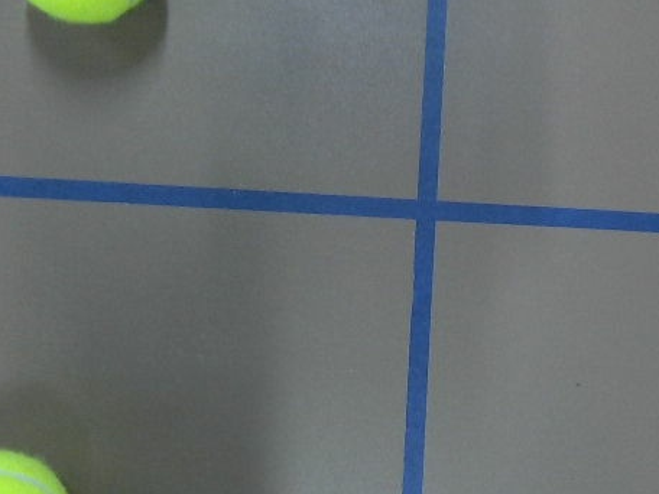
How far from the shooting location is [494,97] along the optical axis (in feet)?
1.183

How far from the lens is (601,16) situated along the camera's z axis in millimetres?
365

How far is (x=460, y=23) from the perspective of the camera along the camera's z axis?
0.364m

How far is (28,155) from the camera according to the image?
0.359 m

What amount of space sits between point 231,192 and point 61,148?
0.299ft

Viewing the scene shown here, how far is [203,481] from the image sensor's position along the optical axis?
0.343 m

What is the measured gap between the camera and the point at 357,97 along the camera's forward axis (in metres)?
0.359

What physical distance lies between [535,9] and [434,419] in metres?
0.231

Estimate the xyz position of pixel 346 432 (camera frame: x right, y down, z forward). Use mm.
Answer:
(9, 97, 345)

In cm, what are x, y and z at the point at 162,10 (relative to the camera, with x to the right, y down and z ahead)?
(-8.8, -12.5, 36.3)

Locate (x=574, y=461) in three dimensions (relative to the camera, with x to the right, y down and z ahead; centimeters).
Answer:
(13.0, 11.4, 34.3)

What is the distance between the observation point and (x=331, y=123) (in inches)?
14.11

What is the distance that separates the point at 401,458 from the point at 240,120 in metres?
0.196

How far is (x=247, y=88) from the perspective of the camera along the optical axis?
359 mm

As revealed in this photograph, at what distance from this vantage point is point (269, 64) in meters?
0.360

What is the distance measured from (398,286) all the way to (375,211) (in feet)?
0.137

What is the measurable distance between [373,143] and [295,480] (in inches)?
7.12

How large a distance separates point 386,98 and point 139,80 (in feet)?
0.427
